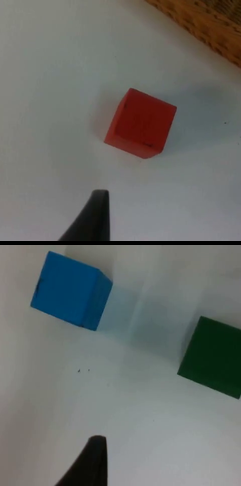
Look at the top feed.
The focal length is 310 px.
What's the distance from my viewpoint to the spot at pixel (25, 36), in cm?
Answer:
About 33.2 centimeters.
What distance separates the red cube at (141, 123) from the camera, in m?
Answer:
About 0.281 meters.
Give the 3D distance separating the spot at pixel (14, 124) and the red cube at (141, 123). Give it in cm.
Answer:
About 12.6 centimeters.
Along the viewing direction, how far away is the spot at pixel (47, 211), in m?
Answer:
About 0.289 meters.
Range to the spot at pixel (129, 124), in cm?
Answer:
About 27.9 centimeters.
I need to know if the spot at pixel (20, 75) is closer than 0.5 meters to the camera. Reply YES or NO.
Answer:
YES.
